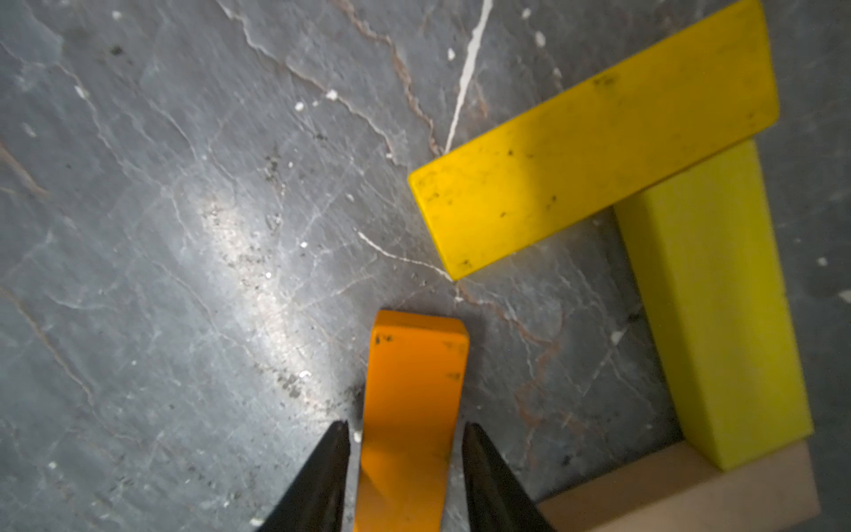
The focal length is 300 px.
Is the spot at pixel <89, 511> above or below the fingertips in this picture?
below
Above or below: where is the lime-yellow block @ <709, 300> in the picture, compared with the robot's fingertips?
above
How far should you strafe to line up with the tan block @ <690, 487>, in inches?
right 3.4 in
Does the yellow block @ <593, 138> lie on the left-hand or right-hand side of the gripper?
right
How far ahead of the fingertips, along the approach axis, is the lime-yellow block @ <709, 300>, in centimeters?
0.8 cm
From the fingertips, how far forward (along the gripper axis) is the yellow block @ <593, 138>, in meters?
0.015 m
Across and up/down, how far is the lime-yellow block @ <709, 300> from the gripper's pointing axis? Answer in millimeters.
right 82 mm / up 43 mm
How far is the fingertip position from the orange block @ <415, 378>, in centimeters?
2.5 cm
